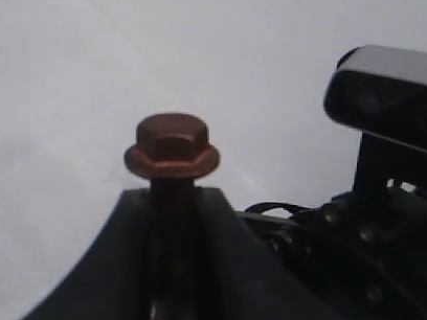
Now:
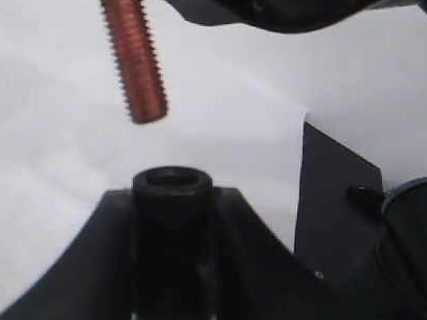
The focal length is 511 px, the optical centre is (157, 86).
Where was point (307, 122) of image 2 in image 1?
hidden
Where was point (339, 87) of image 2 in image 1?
hidden
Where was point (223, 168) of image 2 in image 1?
hidden
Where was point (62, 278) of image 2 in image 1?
on the gripper
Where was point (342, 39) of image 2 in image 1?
hidden
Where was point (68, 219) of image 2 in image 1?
hidden
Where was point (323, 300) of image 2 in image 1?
on the gripper
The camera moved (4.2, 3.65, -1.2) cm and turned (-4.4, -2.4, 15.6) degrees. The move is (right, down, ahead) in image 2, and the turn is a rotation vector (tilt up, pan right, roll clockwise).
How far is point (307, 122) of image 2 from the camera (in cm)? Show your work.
Same point in image 1: hidden, so can't triangulate
Estimated depth: about 71.7 cm
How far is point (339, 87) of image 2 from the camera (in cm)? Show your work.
Same point in image 1: hidden, so can't triangulate
Estimated depth: about 68.1 cm
